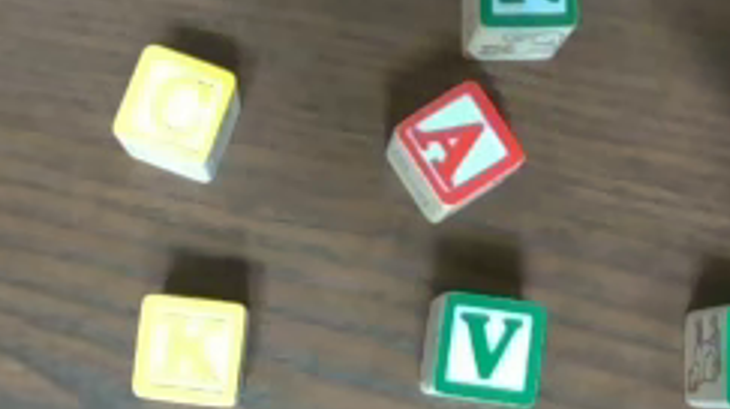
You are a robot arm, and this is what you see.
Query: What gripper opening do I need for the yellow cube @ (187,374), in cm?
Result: It's about 3.0 cm across.
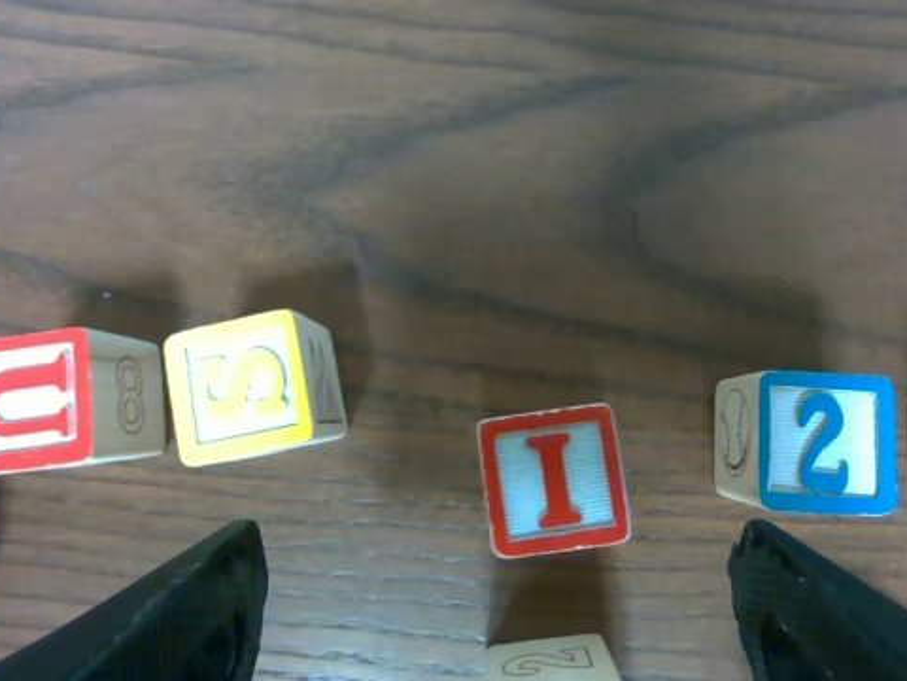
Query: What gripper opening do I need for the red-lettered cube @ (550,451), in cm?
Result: It's about 2.9 cm across.
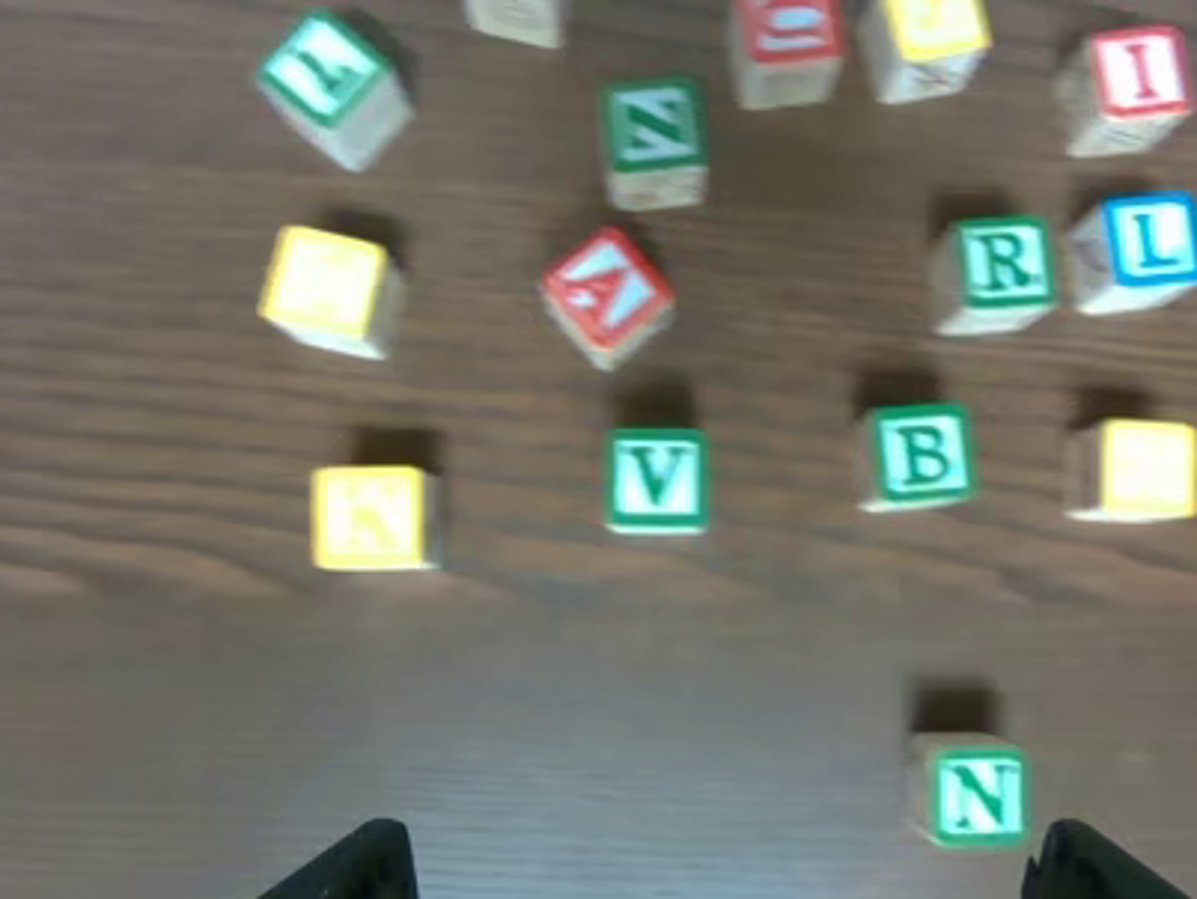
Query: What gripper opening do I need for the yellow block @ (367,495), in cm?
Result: It's about 3.3 cm across.
